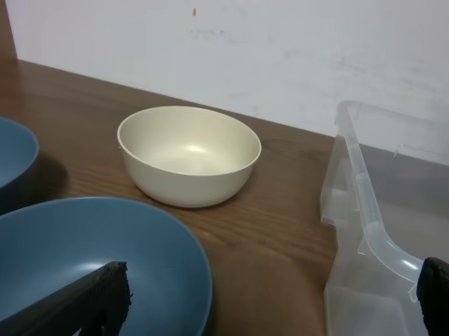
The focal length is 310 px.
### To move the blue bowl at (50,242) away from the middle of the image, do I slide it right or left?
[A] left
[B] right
A

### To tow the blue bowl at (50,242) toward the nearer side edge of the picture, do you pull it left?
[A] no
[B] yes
B

